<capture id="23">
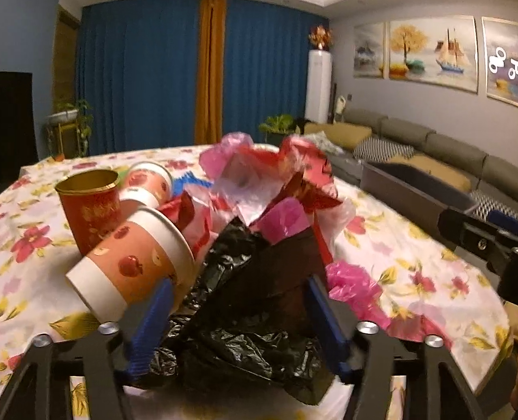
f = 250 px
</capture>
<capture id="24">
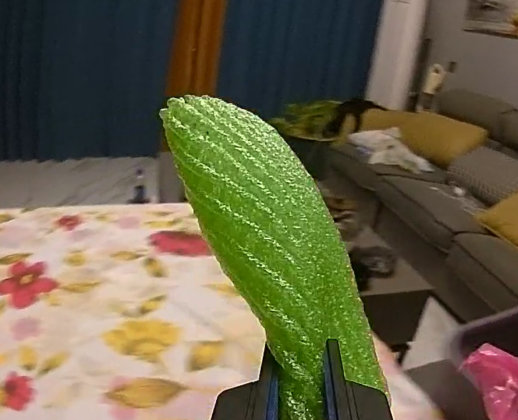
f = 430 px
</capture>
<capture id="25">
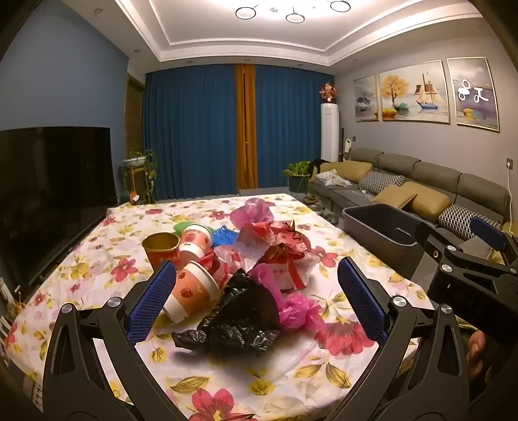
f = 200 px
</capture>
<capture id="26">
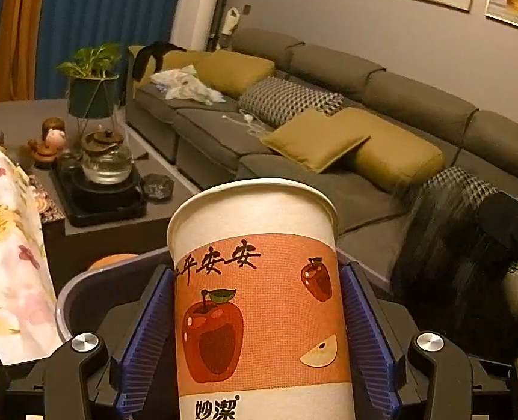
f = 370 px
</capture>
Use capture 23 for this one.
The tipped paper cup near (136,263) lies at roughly 0.15 m from the camera.
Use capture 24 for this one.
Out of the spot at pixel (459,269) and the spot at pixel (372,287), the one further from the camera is the spot at pixel (459,269).
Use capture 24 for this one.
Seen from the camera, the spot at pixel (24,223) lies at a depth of 0.49 m.
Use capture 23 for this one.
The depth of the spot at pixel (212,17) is 2.56 m.
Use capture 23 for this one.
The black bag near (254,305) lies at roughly 0.13 m from the camera.
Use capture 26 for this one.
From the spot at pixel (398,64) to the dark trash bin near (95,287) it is 2.22 m.
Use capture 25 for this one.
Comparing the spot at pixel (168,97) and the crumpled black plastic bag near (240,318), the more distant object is the spot at pixel (168,97).
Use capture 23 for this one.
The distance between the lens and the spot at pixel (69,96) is 2.15 m.
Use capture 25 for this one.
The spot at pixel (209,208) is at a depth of 0.72 m.
